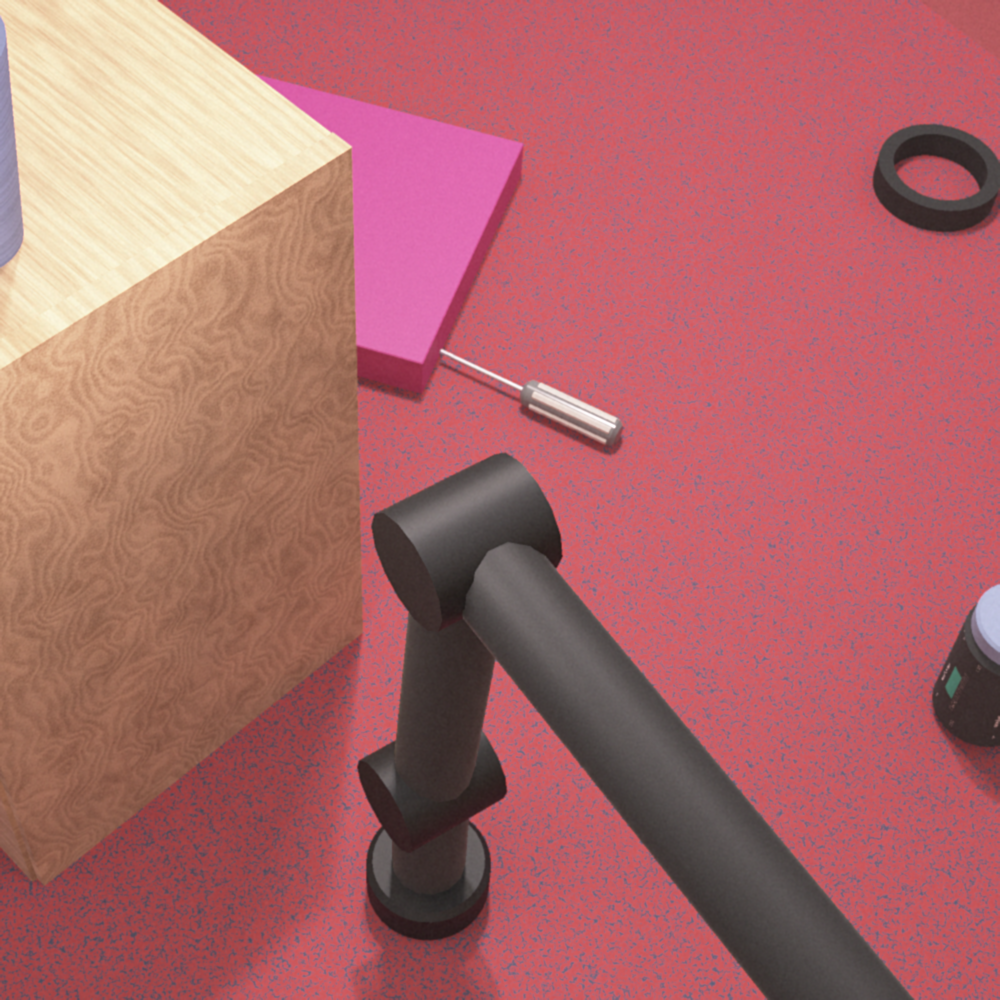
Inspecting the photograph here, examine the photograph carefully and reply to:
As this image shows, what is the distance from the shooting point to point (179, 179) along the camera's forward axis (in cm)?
84.2

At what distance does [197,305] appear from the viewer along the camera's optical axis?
2.776 feet

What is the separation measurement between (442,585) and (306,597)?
0.379 m

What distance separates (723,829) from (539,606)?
0.117m

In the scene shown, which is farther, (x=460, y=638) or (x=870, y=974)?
(x=460, y=638)

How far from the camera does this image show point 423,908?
105.9 cm

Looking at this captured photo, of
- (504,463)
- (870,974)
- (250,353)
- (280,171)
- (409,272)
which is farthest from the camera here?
(409,272)

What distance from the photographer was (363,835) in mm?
1122

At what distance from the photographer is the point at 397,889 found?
3.495 feet

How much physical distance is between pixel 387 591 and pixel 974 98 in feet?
2.315

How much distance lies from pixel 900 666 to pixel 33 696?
0.574 m

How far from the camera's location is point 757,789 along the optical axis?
1.154 m

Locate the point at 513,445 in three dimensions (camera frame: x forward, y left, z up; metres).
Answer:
(1.307, -0.010, 0.039)

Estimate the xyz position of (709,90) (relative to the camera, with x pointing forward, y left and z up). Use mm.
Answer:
(1541, -177, 346)

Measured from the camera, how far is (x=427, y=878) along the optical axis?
1047 mm

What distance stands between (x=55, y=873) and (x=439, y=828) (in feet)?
0.878

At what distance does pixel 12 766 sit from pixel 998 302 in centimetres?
83.5

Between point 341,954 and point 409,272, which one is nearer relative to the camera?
point 341,954

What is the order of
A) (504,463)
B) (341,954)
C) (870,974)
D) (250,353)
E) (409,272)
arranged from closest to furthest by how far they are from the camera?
1. (870,974)
2. (504,463)
3. (250,353)
4. (341,954)
5. (409,272)

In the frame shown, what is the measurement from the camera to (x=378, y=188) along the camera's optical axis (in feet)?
4.606

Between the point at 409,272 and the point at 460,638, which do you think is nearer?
the point at 460,638

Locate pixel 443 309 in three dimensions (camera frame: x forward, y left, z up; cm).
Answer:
(133.4, 4.1, 13.9)

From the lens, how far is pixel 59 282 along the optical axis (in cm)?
80.1
